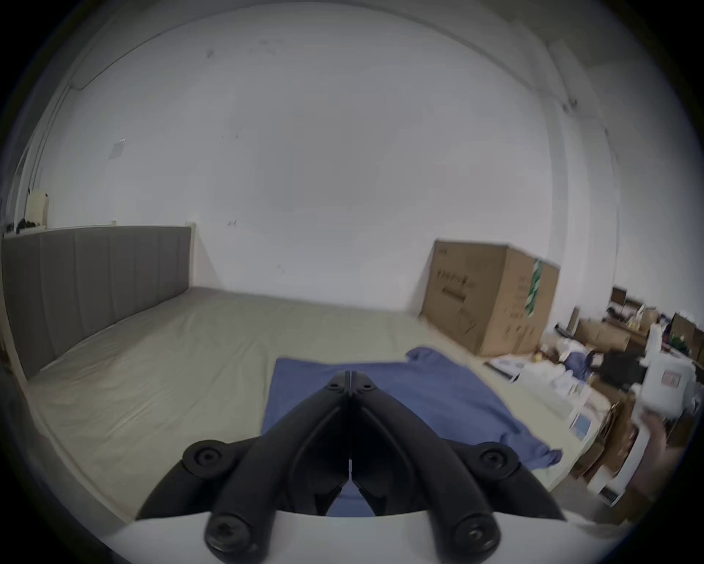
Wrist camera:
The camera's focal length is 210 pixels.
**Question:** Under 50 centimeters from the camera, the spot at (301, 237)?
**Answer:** no

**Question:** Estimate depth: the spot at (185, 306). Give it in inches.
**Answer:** 31.9 inches

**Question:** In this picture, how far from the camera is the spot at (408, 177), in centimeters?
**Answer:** 116.6 centimeters

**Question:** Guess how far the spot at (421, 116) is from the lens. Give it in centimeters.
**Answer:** 108.7 centimeters

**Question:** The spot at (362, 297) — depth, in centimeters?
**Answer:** 126.6 centimeters

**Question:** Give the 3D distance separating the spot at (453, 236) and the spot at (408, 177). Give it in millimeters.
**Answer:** 498 millimeters

